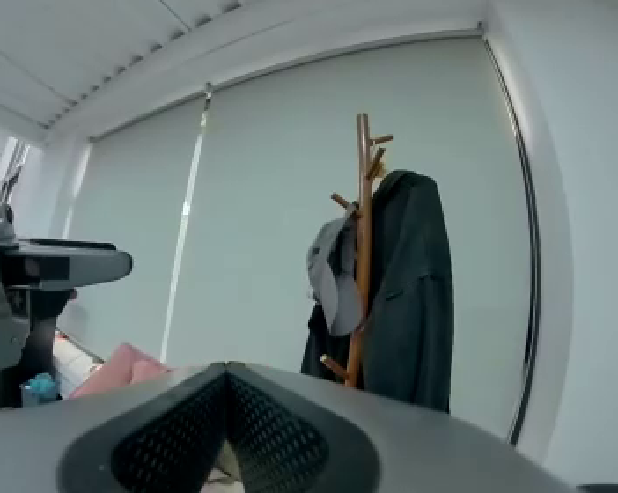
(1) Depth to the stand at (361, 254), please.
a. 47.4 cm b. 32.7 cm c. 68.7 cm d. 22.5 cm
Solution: c
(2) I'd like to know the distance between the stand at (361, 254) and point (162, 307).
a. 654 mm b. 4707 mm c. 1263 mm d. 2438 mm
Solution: c
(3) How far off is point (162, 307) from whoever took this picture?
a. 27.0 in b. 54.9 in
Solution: b
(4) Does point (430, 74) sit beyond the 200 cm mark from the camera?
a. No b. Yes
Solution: a
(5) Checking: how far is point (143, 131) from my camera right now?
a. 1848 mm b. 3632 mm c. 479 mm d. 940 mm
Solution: a
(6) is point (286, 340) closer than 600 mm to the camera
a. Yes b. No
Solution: b
